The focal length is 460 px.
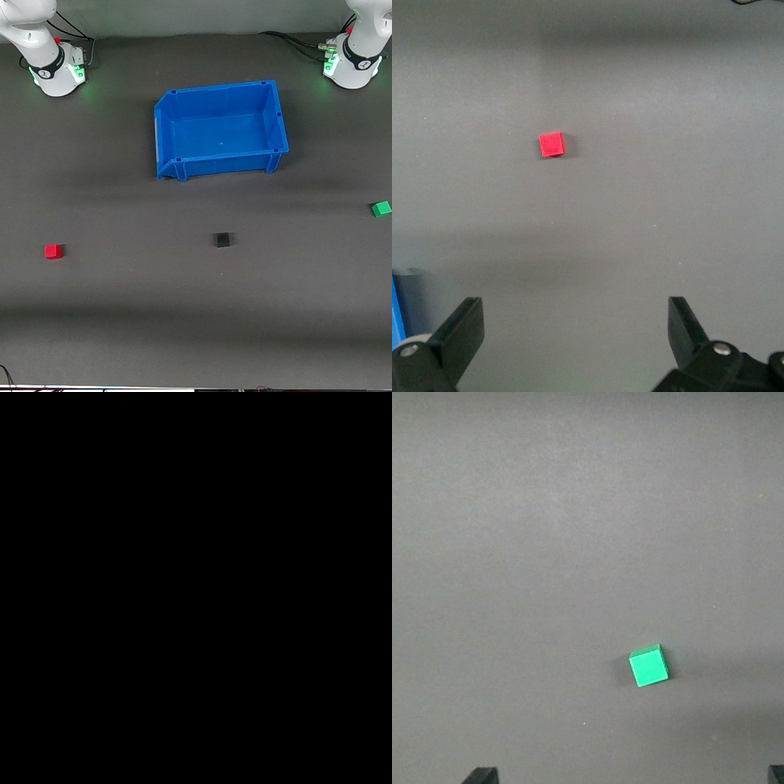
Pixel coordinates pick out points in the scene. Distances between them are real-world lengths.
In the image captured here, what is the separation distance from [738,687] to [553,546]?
0.276 meters

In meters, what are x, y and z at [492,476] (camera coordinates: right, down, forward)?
(-0.107, -0.126, 0.559)

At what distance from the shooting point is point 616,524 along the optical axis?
1.769 feet

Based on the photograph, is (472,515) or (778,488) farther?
(472,515)

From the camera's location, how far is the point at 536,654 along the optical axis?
56.4cm

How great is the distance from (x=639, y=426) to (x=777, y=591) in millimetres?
246

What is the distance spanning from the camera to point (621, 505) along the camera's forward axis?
0.537m

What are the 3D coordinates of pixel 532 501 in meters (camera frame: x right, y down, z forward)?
(-0.061, -0.098, 0.553)

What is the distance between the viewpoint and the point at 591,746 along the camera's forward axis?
56.1cm

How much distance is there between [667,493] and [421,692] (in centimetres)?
38.1

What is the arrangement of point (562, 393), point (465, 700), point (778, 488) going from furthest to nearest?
point (465, 700), point (562, 393), point (778, 488)

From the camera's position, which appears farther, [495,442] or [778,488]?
[495,442]

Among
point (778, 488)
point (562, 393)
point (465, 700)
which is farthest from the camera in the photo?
point (465, 700)

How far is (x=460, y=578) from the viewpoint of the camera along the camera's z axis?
57.3 cm

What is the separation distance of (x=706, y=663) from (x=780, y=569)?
0.467 feet

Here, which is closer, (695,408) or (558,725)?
(695,408)

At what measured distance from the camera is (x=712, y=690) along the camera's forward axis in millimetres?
533

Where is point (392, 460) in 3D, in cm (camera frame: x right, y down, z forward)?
(-21.9, -14.4, 57.7)

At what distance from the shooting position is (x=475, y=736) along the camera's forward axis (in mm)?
583

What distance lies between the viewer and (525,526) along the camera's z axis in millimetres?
557

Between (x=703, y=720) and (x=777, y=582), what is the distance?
18.9 cm

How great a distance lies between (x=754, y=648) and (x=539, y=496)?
0.307m

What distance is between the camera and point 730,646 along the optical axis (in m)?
0.526
